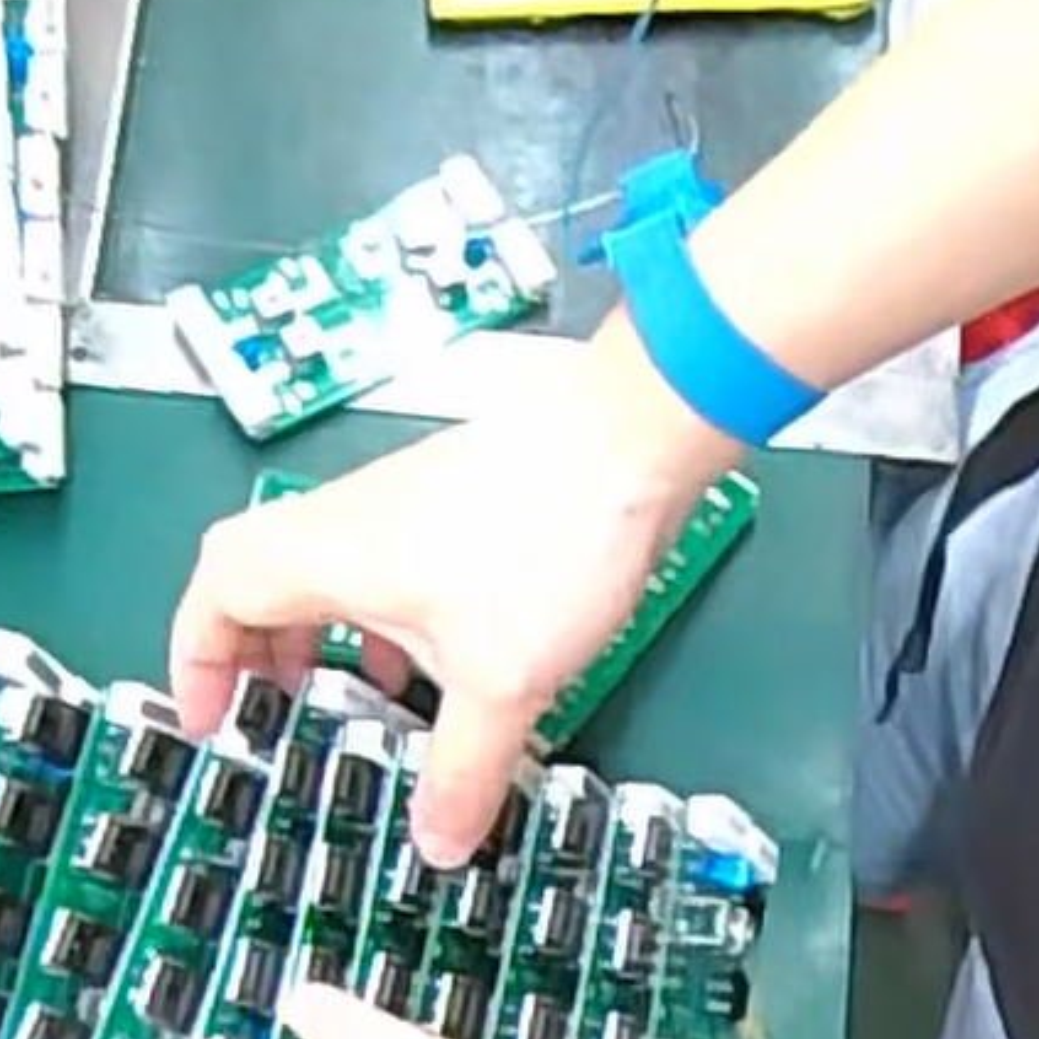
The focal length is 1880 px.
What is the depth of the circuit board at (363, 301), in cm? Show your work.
Edge pixels: (203, 386), (530, 225)
True span ≈ 11.1 cm
Span in the image = √((530 - 203)² + (386 - 225)²) = 364 px
Distance = focal length × true span / span in the image = 1880 × 11.1 / 364 = 57.3 cm
